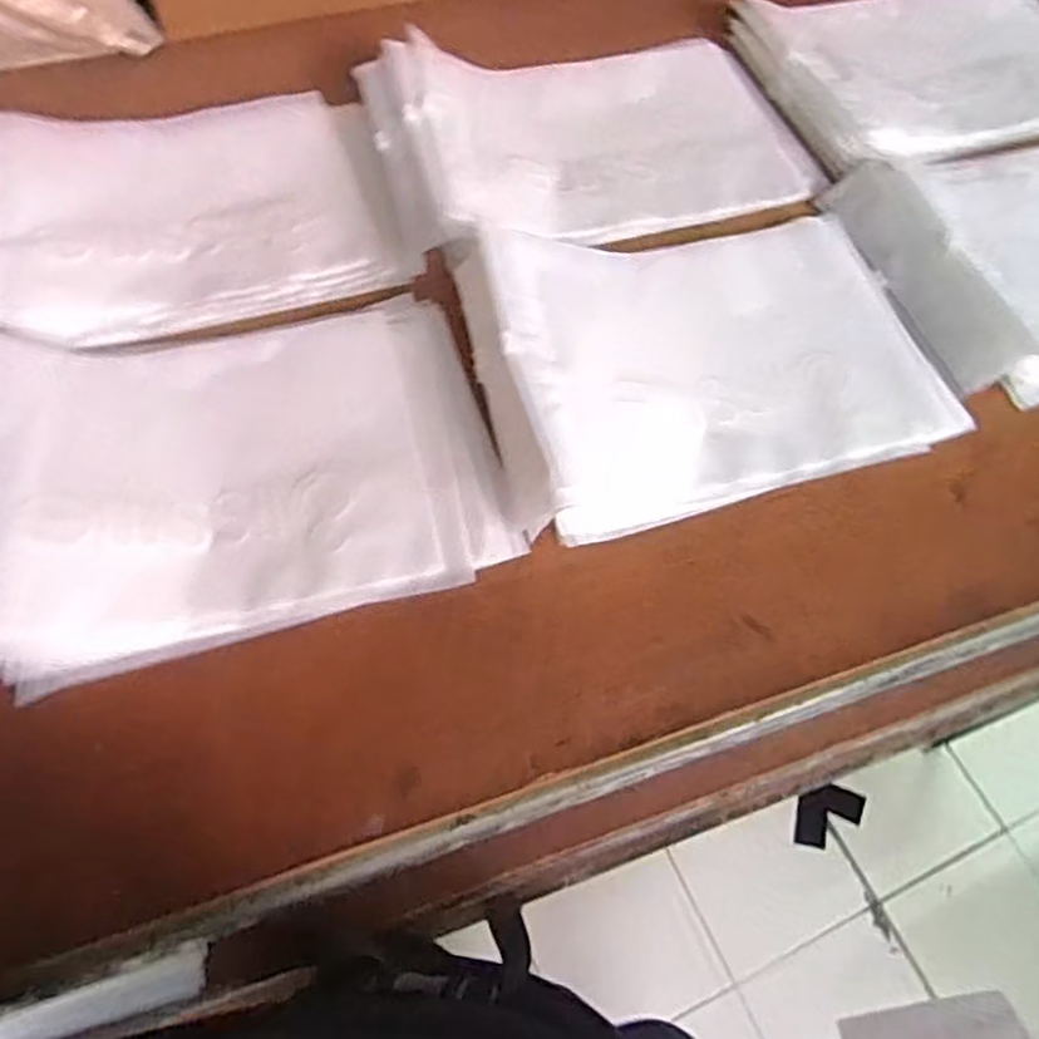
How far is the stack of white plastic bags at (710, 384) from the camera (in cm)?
45.4
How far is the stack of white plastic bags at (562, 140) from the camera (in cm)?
54.0
